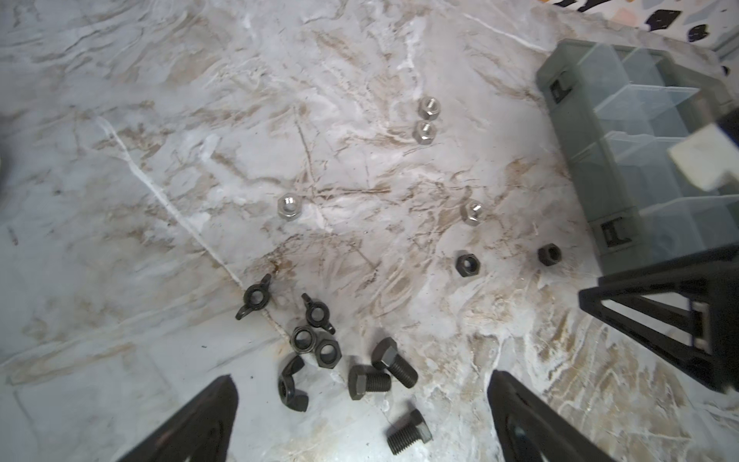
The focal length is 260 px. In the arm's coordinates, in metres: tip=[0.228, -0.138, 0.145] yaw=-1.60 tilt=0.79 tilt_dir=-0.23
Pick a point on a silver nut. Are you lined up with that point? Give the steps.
Silver nut: at (424, 132)
Where the gripper would land if lowered straight down: (330, 359)
Offset right in the image ≈ 0.103 m
Offset up in the image ≈ 0.229 m
Image right, in the arm's axes = (cos(yaw), sin(yaw)) = (cos(-1.60), sin(-1.60)) = (-0.029, -1.000)
Image up, in the arm's axes = (-sin(yaw), cos(yaw)) = (1.000, -0.029)
Move = offset right · image right + offset up · image up = 0.103 · (-0.029, -1.000) + 0.229 · (1.000, -0.029) = (0.226, -0.110) m
Target = tip + move = (0.228, -0.138) + (0.226, -0.110) = (0.454, -0.248) m
Length of the move = √(0.226² + (-0.110)²) = 0.251 m
Lined up (within 0.02 m)? 0.251 ≥ 0.02, so no
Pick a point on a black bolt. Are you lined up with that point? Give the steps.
Black bolt: at (414, 432)
Where the gripper would land if lowered straight down: (330, 359)
Offset right in the image ≈ 0.069 m
Offset up in the image ≈ -0.052 m
Image right, in the arm's axes = (cos(yaw), sin(yaw)) = (cos(-1.60), sin(-1.60)) = (-0.029, -1.000)
Image up, in the arm's axes = (-sin(yaw), cos(yaw)) = (1.000, -0.029)
Move = offset right · image right + offset up · image up = 0.069 · (-0.029, -1.000) + (-0.052) · (1.000, -0.029) = (-0.054, -0.067) m
Target = tip + move = (0.228, -0.138) + (-0.054, -0.067) = (0.174, -0.205) m
Length of the move = √((-0.054)² + (-0.067)²) = 0.086 m
Lined up (within 0.02 m)? 0.086 ≥ 0.02, so no
